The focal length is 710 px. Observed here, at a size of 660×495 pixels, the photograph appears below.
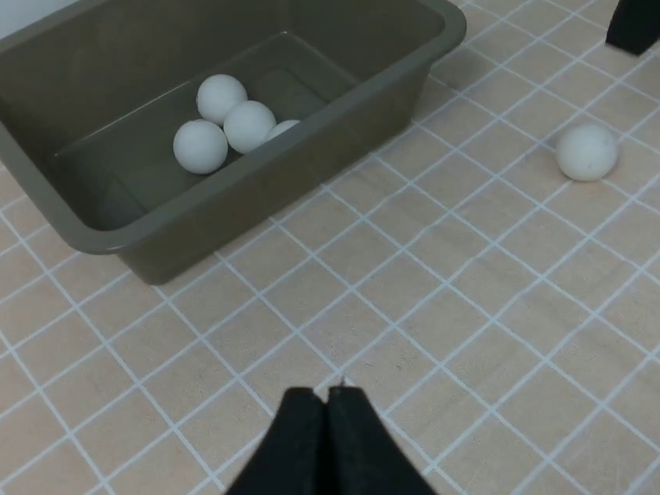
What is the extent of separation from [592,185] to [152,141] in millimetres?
333

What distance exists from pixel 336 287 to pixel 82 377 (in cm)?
17.1

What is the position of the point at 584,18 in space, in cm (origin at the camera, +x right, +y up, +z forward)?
(22.1, 19.9, 63.1)

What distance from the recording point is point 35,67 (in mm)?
517

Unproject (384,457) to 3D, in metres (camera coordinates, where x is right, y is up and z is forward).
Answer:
(0.007, -0.027, 0.090)

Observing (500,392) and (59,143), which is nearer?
(500,392)

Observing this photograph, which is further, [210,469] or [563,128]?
[563,128]

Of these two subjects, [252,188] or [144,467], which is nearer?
[144,467]

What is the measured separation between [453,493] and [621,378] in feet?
0.40

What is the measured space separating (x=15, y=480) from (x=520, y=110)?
1.440 ft

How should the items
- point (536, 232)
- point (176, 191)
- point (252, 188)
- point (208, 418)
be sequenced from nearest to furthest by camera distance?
point (208, 418) → point (252, 188) → point (536, 232) → point (176, 191)

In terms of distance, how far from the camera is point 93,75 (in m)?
0.55

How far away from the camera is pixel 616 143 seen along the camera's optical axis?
50.1 cm

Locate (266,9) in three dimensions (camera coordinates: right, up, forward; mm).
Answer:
(-55, 207, 622)

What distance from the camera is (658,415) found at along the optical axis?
40.2 cm

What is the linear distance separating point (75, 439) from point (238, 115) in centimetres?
25.0

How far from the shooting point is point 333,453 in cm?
9.3

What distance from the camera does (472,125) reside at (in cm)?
55.7

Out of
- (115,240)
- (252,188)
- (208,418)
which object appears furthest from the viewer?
(252,188)

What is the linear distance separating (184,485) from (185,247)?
14.7cm

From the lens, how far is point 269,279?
475 mm

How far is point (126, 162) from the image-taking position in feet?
1.80

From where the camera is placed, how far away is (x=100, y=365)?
0.44 meters
